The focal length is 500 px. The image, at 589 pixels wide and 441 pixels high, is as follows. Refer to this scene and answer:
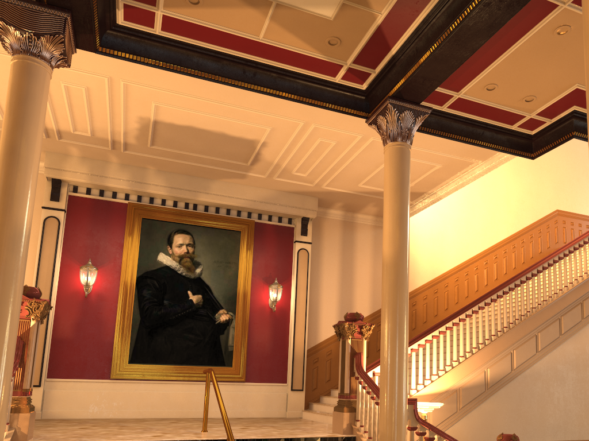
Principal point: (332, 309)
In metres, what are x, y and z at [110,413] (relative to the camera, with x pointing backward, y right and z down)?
(-9.24, -4.11, 1.92)

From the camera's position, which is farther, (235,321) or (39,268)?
(235,321)

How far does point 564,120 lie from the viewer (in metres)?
7.38

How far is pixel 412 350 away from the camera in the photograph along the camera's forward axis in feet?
25.5

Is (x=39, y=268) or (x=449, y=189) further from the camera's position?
(x=449, y=189)

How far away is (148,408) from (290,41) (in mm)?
6881

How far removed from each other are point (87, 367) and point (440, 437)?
6.61 m

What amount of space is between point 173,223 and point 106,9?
5.09m

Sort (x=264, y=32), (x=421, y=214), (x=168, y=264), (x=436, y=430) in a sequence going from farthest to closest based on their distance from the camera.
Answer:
(x=421, y=214) → (x=168, y=264) → (x=436, y=430) → (x=264, y=32)

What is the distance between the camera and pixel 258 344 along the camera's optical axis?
10.5m

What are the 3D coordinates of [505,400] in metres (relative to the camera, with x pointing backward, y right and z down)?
(-8.42, 2.92, 1.54)

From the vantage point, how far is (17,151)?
4.82 m

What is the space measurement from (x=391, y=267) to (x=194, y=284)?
205 inches

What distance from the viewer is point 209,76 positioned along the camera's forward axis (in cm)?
613

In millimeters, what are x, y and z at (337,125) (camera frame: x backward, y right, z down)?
(-7961, 23, -2934)

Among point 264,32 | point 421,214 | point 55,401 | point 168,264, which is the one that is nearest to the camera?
point 264,32

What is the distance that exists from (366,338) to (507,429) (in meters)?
3.06

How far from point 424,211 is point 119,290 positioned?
753 centimetres

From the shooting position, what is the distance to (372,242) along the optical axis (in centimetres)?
1215

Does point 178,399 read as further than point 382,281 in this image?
Yes

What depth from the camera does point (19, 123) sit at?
15.9 feet

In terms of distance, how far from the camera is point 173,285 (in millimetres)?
9981

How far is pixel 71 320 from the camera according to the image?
363 inches
